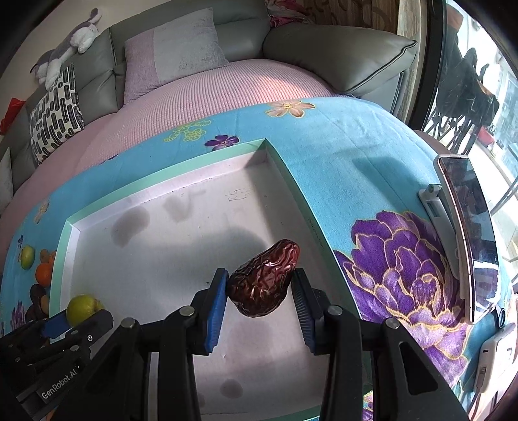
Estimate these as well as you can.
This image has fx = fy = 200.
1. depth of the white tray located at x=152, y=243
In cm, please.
17.8 cm.
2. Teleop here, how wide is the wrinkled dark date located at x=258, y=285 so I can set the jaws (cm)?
3.1 cm.
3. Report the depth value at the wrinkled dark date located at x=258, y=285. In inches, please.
4.2 in.
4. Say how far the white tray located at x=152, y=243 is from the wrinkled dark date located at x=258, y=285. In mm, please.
129 mm.
